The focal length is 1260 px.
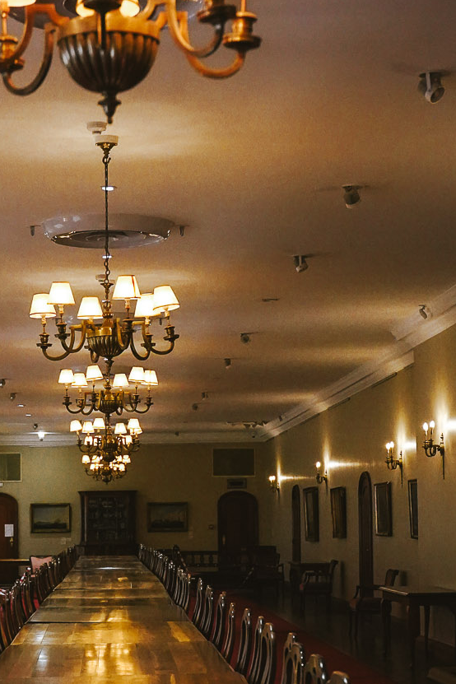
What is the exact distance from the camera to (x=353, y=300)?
12563 mm

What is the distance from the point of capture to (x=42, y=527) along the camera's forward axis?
2936 centimetres

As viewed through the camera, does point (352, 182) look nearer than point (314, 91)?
No

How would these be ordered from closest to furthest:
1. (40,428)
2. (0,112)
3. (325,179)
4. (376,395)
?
(0,112), (325,179), (376,395), (40,428)

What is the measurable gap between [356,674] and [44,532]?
18.5 metres

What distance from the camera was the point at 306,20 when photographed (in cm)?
524

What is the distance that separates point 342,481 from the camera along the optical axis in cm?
2046

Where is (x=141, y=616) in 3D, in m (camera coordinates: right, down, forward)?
(-0.59, 1.84, 8.43)

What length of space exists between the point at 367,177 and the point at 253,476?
22.6 metres

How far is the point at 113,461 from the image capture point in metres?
14.3

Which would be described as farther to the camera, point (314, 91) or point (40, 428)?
point (40, 428)

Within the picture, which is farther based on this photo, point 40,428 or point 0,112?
point 40,428

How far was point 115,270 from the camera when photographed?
10.7 m

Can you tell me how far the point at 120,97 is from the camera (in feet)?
20.4

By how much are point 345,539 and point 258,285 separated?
951cm

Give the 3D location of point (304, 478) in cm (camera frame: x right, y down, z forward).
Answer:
(145, 264, 2449)

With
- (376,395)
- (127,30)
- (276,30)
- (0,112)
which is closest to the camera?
(127,30)

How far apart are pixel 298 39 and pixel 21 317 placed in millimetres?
8101

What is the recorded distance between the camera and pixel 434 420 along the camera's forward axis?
1380 cm

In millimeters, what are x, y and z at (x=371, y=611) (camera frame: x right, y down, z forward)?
(1731, 3277, 15527)

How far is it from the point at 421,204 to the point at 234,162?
1.72m

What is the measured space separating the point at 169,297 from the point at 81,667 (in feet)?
9.17

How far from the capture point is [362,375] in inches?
719
